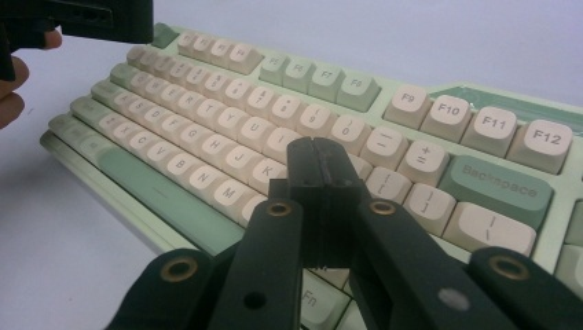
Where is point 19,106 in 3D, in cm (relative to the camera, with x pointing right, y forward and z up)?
(-17.9, 19.7, 3.9)

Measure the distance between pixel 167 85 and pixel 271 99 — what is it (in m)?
0.09

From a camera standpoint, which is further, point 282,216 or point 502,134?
point 502,134

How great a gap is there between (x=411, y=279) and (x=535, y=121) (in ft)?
0.37

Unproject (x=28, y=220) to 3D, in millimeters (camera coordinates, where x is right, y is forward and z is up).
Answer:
(-177, 200, -38)

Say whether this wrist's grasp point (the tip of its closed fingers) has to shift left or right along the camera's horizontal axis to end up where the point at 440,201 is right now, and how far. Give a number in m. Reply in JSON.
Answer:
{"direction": "right", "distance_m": 0.051}

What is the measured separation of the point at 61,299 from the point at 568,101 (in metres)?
0.31

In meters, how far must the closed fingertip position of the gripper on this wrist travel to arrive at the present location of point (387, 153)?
0.04

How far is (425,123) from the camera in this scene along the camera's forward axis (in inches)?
5.54

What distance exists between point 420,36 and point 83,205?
27.3cm

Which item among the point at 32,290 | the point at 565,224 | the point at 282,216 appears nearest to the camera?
the point at 282,216

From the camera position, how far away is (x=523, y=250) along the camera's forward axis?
10.2 cm

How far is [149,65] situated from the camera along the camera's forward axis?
22.1cm

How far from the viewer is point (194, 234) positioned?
13.9cm

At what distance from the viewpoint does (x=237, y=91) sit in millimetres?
181

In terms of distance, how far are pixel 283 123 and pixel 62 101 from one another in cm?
24.4

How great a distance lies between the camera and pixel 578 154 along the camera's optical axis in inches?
4.65

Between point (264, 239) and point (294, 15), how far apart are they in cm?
27.5

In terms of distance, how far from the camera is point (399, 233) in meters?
0.06

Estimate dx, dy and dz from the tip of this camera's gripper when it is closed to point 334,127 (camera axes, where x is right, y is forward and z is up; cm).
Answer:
(1.3, 3.6, 2.5)

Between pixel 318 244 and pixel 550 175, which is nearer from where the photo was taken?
pixel 318 244

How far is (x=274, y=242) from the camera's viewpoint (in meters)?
0.06

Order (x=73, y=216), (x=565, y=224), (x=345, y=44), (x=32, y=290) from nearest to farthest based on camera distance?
1. (x=565, y=224)
2. (x=32, y=290)
3. (x=73, y=216)
4. (x=345, y=44)

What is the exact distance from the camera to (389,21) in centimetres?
25.1

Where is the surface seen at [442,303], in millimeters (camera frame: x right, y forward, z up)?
(24, 46, -22)

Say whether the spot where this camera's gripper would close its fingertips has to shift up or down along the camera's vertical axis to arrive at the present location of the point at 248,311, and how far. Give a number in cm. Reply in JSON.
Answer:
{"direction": "down", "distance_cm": 1.6}

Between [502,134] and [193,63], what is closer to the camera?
[502,134]
